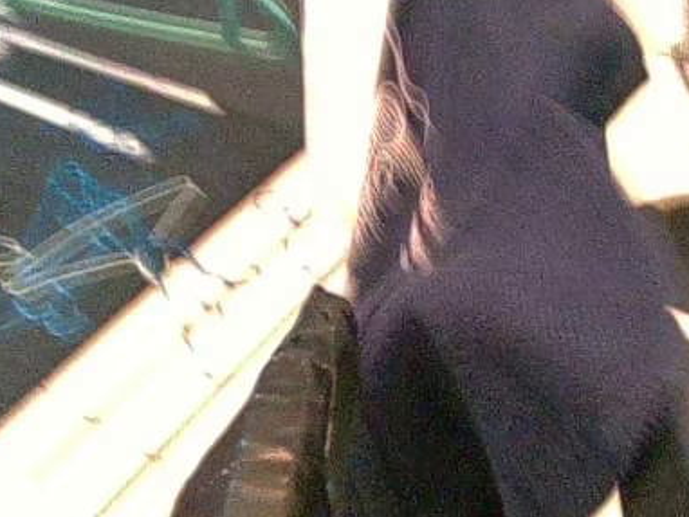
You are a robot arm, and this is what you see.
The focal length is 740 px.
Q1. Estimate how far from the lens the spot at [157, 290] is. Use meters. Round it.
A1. Around 1.27 m.

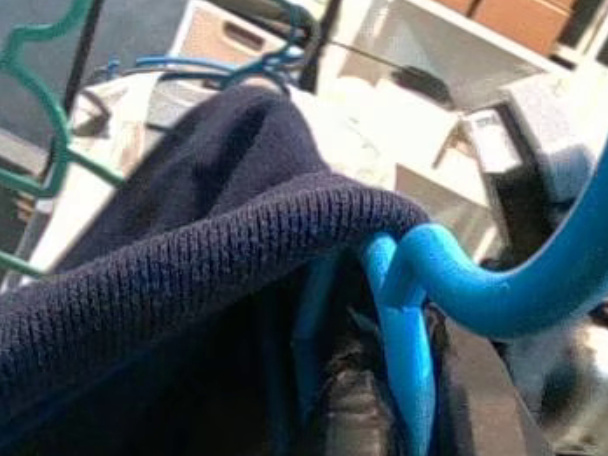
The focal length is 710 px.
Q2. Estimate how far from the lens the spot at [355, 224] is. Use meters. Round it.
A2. Around 0.09 m.

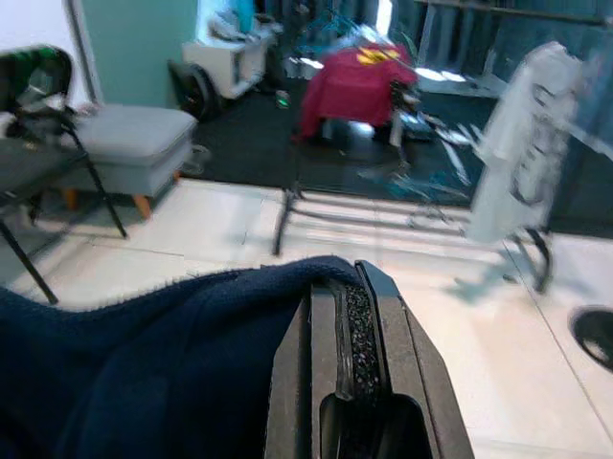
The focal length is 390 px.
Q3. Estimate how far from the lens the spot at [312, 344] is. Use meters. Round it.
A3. Around 0.07 m.

